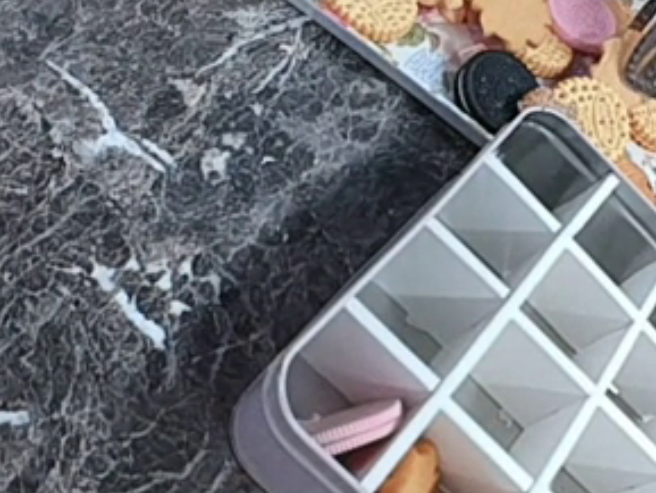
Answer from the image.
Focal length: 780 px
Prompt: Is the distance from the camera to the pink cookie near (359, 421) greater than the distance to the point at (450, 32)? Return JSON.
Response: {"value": false}

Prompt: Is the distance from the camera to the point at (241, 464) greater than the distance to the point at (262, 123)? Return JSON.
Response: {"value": false}

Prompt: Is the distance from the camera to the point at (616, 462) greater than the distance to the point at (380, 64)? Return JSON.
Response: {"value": false}

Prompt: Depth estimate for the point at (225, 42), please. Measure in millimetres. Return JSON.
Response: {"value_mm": 338}

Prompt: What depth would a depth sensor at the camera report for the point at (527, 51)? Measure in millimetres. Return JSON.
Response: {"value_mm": 377}

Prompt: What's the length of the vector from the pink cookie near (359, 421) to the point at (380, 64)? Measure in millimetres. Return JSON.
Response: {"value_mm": 184}

